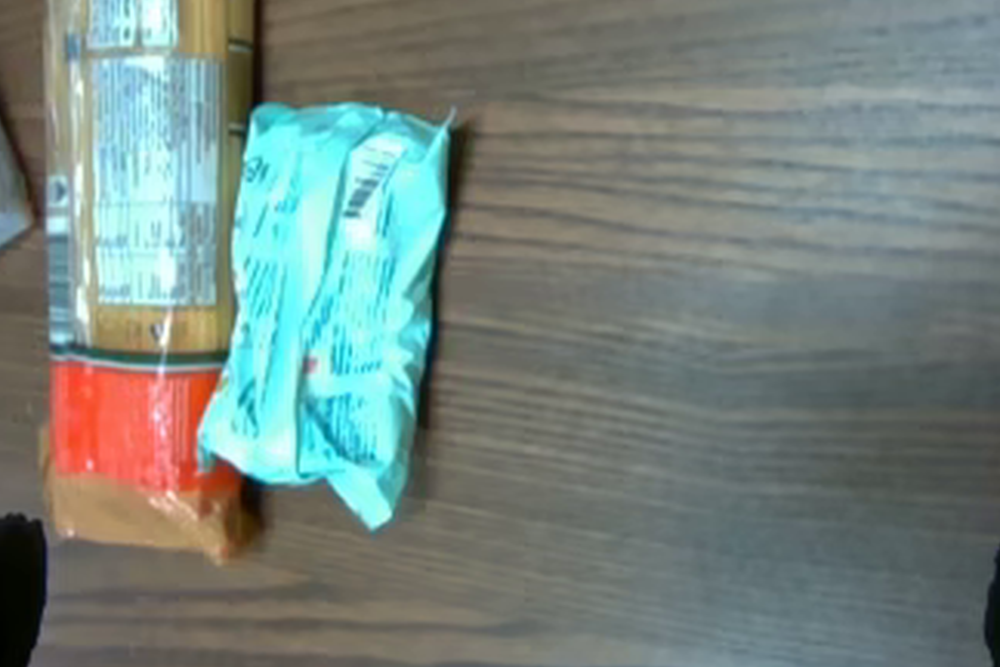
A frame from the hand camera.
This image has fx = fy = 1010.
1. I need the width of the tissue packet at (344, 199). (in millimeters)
approx. 61 mm
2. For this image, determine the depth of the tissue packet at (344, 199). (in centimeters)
approx. 31 cm
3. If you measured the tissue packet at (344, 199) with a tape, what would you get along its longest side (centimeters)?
approx. 12 cm
